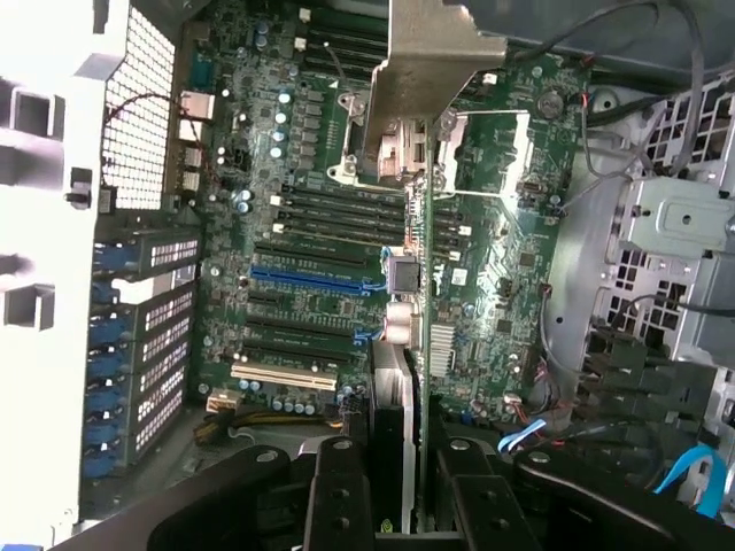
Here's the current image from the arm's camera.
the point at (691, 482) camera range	321 mm
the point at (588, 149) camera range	375 mm
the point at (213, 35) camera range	326 mm
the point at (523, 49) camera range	348 mm
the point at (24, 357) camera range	389 mm
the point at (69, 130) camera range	206 mm
